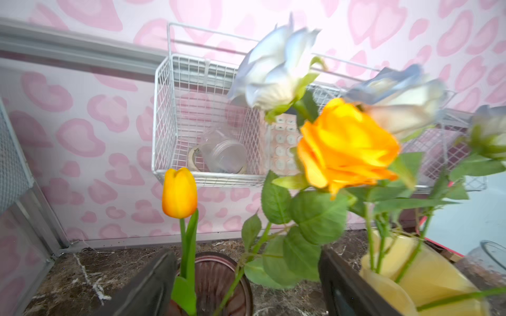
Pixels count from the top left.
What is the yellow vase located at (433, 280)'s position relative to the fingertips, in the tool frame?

Right by 10.6 in; down by 6.9 in; forward by 3.6 in.

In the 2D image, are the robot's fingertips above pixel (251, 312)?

Yes.

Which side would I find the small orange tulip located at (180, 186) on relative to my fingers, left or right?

Left.

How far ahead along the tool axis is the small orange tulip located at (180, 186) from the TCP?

2.5 in.

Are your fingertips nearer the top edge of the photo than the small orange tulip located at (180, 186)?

No.

